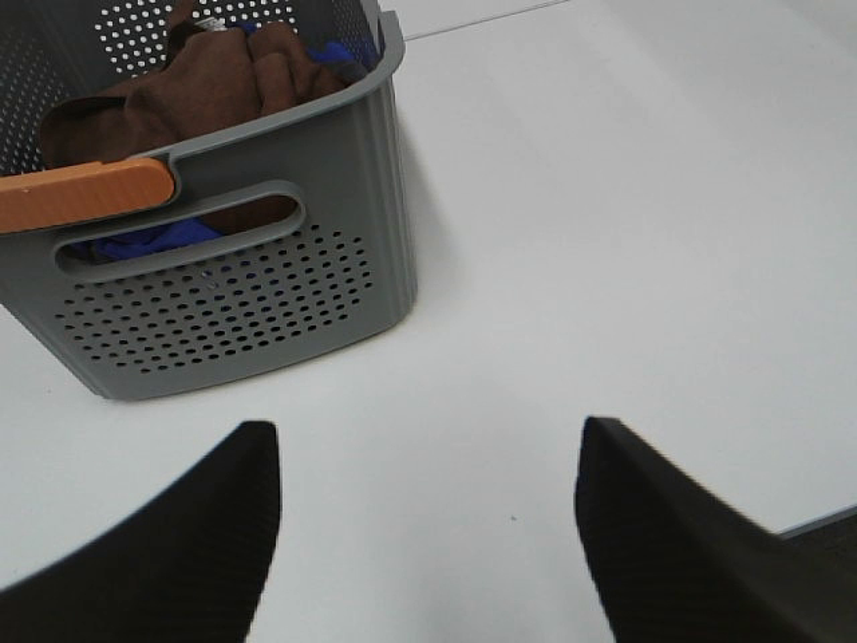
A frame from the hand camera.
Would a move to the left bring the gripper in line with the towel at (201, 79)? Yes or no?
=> yes
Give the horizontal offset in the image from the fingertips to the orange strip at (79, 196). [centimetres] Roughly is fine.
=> 15 to the left
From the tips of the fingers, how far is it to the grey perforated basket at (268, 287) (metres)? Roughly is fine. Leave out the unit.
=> 0.27
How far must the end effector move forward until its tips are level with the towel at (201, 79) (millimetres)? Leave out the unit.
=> 341
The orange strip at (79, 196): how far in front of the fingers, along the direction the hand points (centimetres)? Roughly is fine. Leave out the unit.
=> 18
